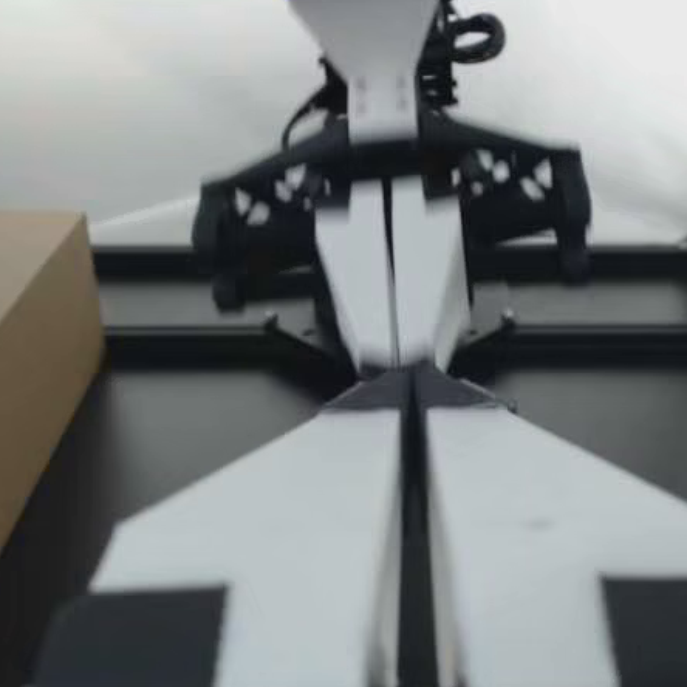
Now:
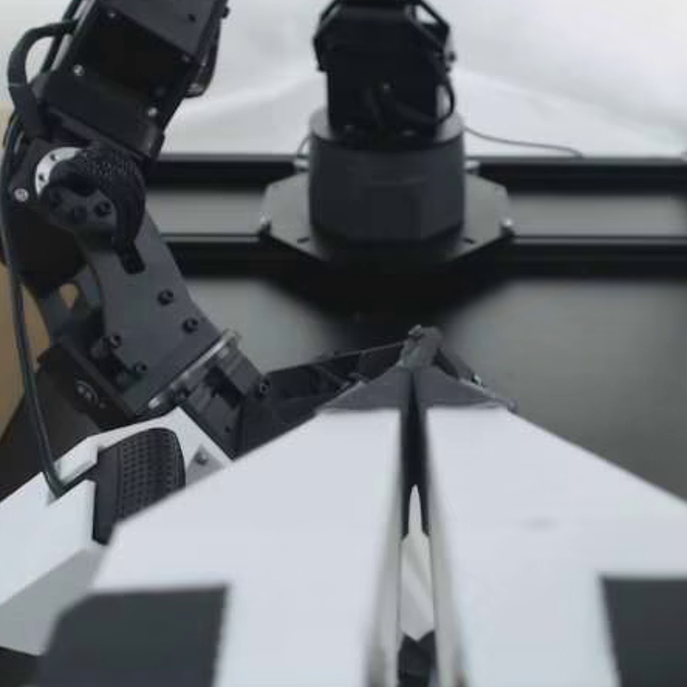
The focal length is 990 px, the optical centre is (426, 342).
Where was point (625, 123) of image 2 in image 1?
[623, 210]
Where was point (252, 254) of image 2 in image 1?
[256, 349]
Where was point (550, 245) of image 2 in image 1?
[550, 335]
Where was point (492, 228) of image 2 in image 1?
[493, 319]
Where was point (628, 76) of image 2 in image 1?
[625, 166]
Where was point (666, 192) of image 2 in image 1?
[664, 281]
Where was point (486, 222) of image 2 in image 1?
[487, 313]
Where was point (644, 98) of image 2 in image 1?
[641, 187]
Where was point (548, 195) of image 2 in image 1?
[548, 284]
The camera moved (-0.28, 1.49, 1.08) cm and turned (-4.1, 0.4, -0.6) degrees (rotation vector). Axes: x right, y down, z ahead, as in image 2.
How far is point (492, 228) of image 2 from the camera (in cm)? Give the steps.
Same point in image 1: (493, 319)
Lens distortion: small
Without the rotation = (493, 319) rotated by (4.1, -0.4, 0.6) degrees = (487, 249)
Parallax in y = 249 - 228 = 21 px
Pixels from centre = 249 - 342 = -93 px
Depth = (focal length · move down - pixels from centre · move ahead) / parallax = (990 · 1.49 - (-93) · 1.08) / 21 = (1475.1 - (-100.44)) / 21 = 1575.54 / 21 = 75.0 cm
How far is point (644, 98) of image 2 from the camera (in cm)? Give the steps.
Same point in image 1: (641, 187)
Lens distortion: small
Without the rotation = (641, 187) rotated by (4.1, -0.4, 0.6) degrees = (639, 116)
Parallax in y = 116 - 98 = 18 px
Pixels from centre = 116 - 342 = -226 px
Depth = (focal length · move down - pixels from centre · move ahead) / parallax = (990 · 1.49 - (-226) · 1.08) / 18 = (1475.1 - (-244.08)) / 18 = 1719.18 / 18 = 95.5 cm
